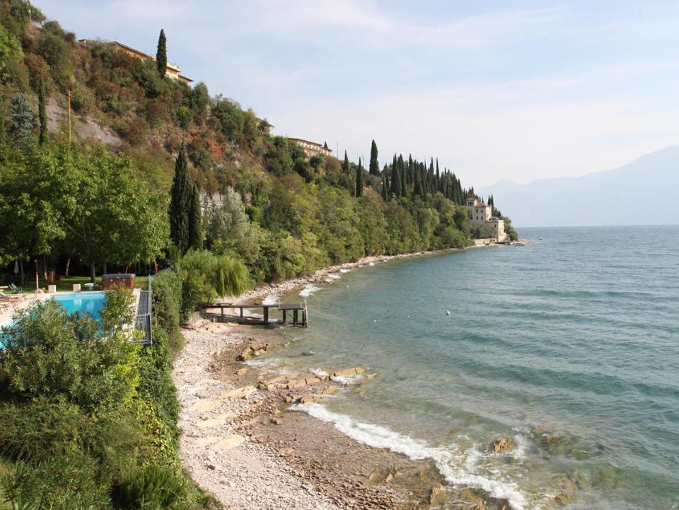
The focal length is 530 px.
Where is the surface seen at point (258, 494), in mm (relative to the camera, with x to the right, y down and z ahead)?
(-2168, 6335, 13993)

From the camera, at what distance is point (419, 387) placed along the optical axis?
23.3m

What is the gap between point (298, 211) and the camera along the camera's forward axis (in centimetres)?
6453

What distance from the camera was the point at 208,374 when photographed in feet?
78.2

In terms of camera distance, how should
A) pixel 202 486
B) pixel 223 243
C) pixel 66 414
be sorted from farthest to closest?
pixel 223 243 → pixel 202 486 → pixel 66 414

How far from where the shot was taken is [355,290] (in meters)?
53.2

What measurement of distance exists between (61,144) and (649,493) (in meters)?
34.4

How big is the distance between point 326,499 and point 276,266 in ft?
128

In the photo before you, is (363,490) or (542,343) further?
(542,343)

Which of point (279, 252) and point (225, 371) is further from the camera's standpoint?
point (279, 252)

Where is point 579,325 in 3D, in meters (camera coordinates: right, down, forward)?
(16.28, 4.78, 36.81)

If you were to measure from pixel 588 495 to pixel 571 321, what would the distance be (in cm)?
2547

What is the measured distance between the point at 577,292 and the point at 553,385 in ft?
104

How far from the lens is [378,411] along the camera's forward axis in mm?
20280

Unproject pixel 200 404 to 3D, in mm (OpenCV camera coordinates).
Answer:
(-5308, 5687, 19905)

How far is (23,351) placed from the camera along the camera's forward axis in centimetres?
1194

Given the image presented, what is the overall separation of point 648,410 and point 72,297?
25283 millimetres

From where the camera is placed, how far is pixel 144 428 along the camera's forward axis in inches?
525

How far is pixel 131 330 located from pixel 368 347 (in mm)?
16082

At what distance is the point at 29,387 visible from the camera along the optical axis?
37.9ft

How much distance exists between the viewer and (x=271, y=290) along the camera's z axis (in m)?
49.6

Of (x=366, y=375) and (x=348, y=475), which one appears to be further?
(x=366, y=375)

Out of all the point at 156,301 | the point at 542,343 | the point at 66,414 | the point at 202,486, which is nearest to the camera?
the point at 66,414
